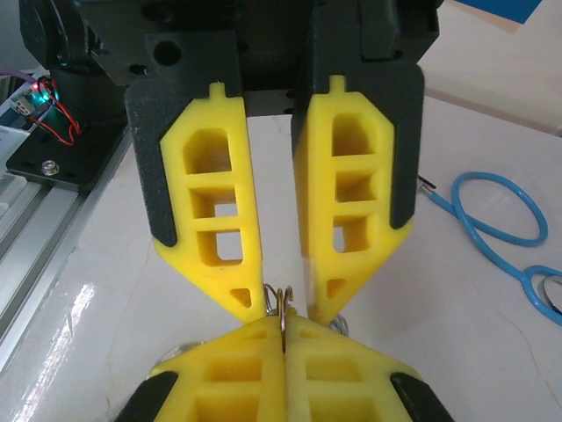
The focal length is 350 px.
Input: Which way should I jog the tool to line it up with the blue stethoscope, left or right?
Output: right
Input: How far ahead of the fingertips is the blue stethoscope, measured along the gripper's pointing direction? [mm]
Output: 270
